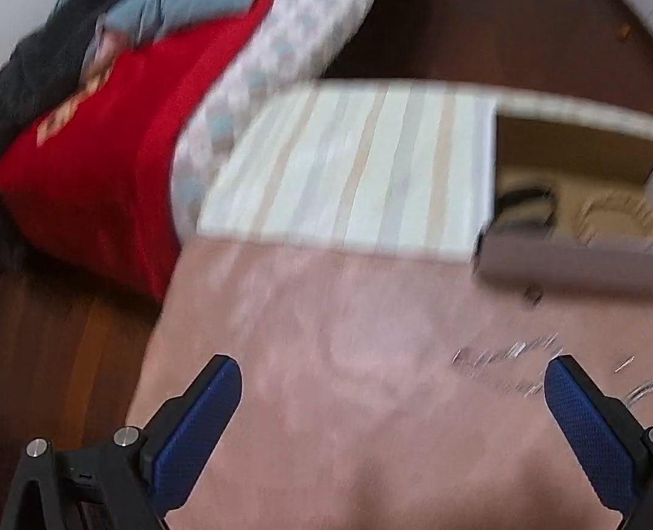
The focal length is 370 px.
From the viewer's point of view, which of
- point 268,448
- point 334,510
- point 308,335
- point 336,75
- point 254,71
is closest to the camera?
point 334,510

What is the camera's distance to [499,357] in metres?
0.23

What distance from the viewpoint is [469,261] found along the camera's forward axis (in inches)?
10.78

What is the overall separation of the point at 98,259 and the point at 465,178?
0.59 m

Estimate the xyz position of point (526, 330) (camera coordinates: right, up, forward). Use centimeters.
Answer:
(14.3, -4.9, 23.8)

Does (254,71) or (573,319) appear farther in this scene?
(254,71)

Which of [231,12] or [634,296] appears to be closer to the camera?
[634,296]

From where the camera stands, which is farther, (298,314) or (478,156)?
(478,156)

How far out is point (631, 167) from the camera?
0.791 feet

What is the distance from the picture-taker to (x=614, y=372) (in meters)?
0.20

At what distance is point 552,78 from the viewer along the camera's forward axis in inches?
36.87

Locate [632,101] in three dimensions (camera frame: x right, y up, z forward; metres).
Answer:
(0.983, 0.544, 0.821)

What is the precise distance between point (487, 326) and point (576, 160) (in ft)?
0.57

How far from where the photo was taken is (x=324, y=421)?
24.8cm

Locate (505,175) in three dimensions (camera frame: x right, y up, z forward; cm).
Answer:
(15.9, 8.1, 29.7)

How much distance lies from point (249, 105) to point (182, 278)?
0.23m

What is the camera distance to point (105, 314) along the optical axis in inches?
36.61

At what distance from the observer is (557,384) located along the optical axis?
0.09 meters

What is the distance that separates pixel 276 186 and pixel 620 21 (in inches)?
73.62

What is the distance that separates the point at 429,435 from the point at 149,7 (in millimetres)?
815

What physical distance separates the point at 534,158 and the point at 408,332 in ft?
0.62

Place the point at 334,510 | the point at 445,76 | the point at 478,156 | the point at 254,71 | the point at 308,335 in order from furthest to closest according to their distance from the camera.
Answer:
1. the point at 445,76
2. the point at 254,71
3. the point at 478,156
4. the point at 308,335
5. the point at 334,510

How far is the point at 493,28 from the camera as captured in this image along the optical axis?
1.13m
